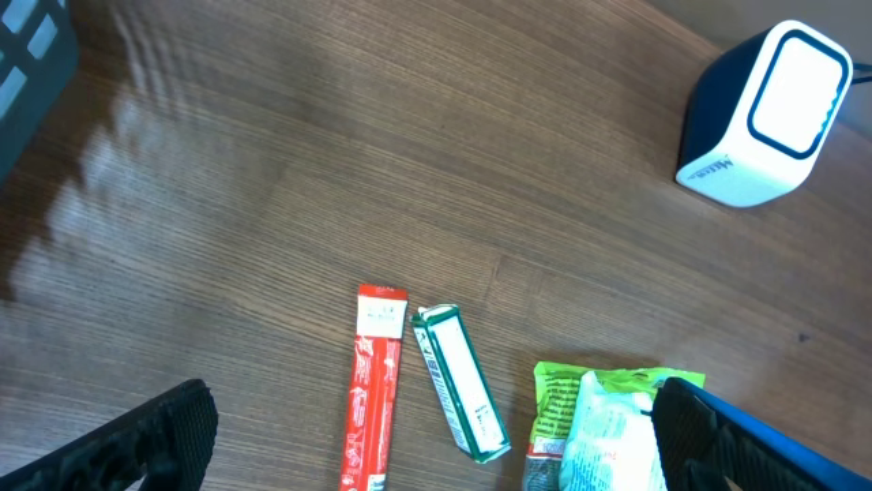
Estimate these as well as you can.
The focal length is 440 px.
The green snack bag at <559, 377> is on the left or the right of the end effector? right
What is the remaining forward travel for the fingers to reach the green snack bag at <559, 377>? 166 mm
